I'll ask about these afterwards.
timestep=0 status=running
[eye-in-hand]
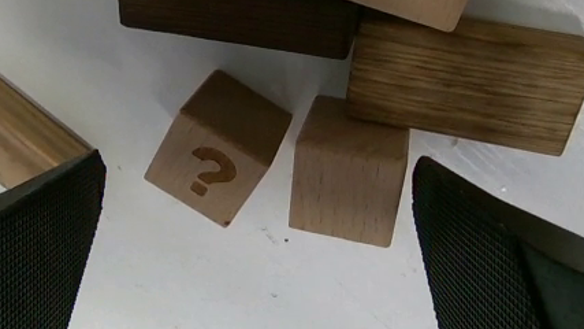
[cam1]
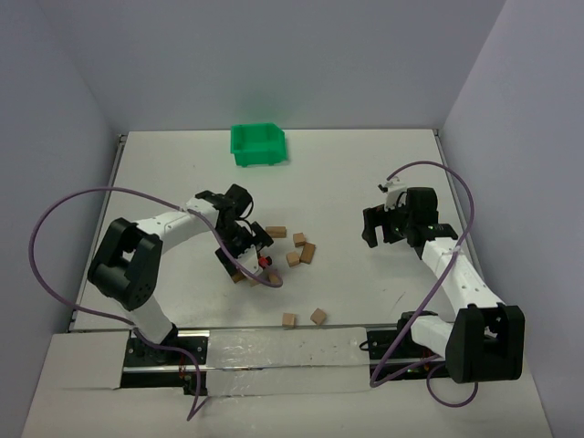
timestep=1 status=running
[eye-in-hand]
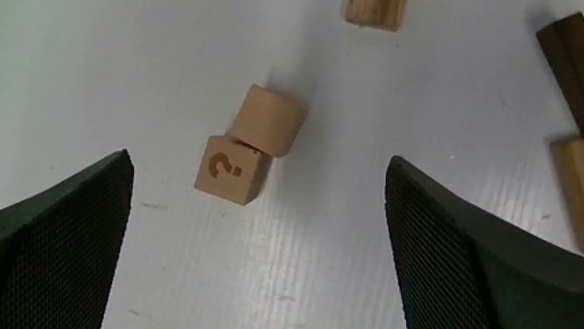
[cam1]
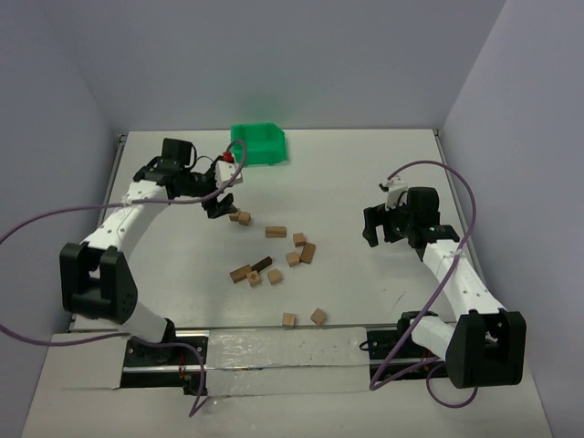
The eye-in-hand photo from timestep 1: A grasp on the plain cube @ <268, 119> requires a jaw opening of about 3.4 cm.
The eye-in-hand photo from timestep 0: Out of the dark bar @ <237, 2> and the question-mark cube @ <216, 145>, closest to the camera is the dark bar.
